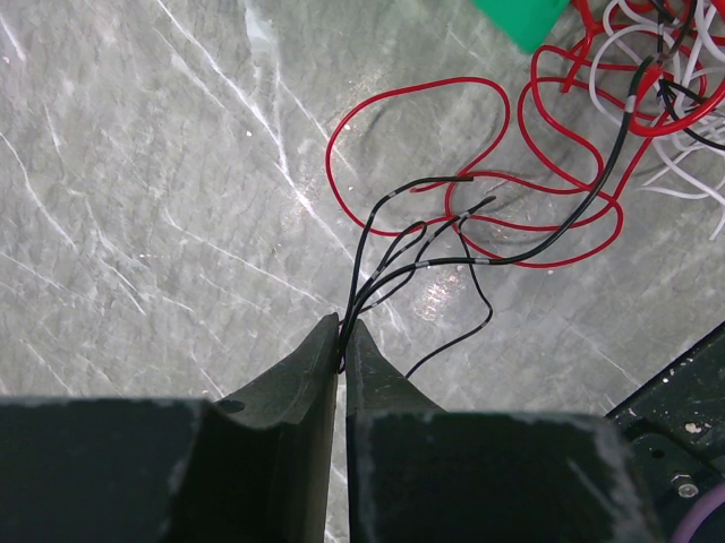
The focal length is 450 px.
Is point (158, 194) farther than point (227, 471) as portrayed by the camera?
Yes

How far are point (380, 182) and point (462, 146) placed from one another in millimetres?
43

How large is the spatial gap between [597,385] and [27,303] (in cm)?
35.4

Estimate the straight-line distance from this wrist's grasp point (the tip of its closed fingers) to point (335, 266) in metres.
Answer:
0.093

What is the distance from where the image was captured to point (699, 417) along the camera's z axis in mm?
231

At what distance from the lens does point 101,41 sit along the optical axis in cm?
21.7

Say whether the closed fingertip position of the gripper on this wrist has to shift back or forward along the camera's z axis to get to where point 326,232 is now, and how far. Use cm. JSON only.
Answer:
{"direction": "forward", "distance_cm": 8.4}

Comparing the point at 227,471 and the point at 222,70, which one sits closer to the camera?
the point at 227,471

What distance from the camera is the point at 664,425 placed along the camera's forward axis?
0.236 metres

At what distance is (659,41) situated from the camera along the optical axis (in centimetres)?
17.5

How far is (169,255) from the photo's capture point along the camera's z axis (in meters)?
0.256

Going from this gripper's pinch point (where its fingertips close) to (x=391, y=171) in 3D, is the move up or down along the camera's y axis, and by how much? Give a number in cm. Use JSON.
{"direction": "up", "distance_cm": 6.8}

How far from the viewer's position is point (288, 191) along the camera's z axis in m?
0.229

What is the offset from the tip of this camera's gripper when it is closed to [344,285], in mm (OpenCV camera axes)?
(-3, -12, 93)

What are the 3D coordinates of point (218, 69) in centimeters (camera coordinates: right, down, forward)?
(-6.9, -9.9, 21.2)

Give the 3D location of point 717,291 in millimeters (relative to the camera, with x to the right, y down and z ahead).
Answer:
(170, 8, 208)

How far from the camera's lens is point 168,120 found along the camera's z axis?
0.226m

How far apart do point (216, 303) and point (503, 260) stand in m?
0.163

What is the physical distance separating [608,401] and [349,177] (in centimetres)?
18.4

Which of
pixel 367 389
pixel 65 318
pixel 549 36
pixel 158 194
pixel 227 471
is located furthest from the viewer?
pixel 65 318

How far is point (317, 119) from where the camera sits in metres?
0.212

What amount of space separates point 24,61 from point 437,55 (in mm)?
212

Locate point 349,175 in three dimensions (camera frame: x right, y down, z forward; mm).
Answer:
(-6, -49, 220)

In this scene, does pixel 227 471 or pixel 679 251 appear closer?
pixel 227 471

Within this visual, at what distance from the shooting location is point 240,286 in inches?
10.04

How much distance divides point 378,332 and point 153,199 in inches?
5.72

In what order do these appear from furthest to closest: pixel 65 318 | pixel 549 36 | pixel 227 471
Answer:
1. pixel 65 318
2. pixel 549 36
3. pixel 227 471
